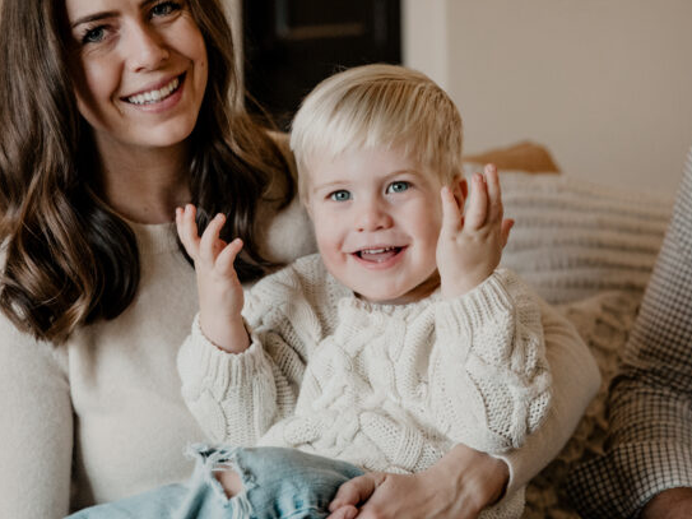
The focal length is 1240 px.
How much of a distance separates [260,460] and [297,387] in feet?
0.81

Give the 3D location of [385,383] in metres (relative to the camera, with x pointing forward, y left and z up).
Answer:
(1.38, -0.04, -0.14)

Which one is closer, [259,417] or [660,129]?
[259,417]

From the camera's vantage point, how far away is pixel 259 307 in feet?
4.88

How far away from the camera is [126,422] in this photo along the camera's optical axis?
153 cm

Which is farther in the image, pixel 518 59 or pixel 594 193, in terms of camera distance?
pixel 518 59

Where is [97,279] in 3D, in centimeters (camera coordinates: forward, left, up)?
(151, 30, -2)

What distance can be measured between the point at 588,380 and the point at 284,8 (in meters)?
2.48

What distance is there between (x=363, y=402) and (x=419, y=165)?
0.89 ft

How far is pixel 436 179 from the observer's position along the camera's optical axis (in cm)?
140

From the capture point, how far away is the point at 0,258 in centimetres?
153

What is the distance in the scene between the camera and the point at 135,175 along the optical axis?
63.9 inches

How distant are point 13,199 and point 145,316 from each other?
0.22 m

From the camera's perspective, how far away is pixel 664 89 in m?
3.08

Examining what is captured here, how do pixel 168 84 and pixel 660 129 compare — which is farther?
pixel 660 129

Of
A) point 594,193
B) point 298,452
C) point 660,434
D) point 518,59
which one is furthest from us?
point 518,59

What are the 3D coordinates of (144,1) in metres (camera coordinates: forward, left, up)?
(1.52, 0.25, 0.32)

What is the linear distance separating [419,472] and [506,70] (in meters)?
1.76

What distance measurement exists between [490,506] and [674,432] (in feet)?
0.99

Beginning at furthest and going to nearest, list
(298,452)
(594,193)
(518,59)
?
1. (518,59)
2. (594,193)
3. (298,452)

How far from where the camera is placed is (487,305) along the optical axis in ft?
4.23

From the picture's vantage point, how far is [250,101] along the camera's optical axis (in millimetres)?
1945

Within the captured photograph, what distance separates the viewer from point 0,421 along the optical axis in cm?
149
